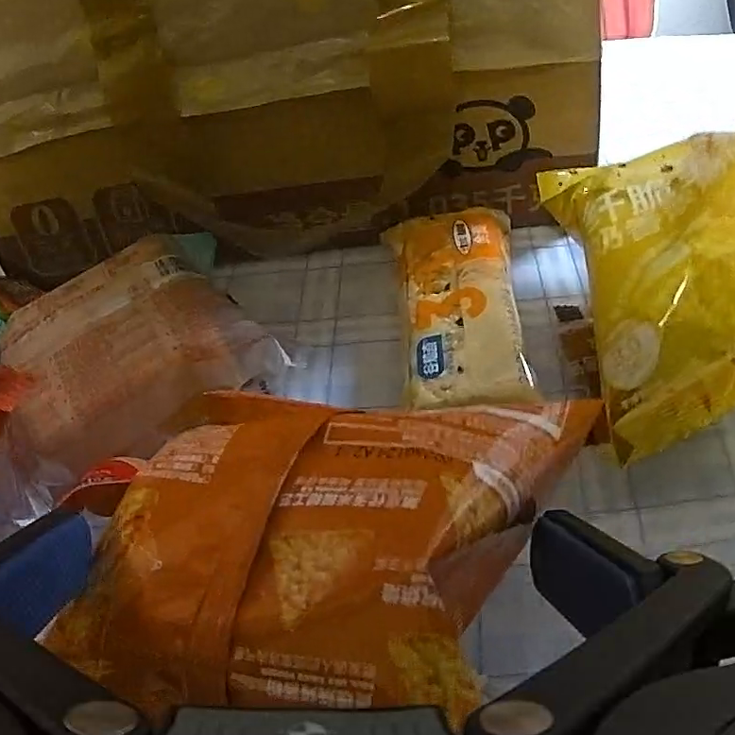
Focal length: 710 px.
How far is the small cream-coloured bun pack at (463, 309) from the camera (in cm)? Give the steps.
Actual size ≈ 4.0 cm
Edge pixels: (401, 317), (515, 303)
Size in the image = √((515 - 401)² + (317 - 303)²) = 115 px
Depth = focal length × actual size / size in the image = 710 × 4.0 / 115 = 24.7 cm
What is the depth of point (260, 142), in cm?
27.7
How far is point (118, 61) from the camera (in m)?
0.256
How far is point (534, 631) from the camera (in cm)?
17.4
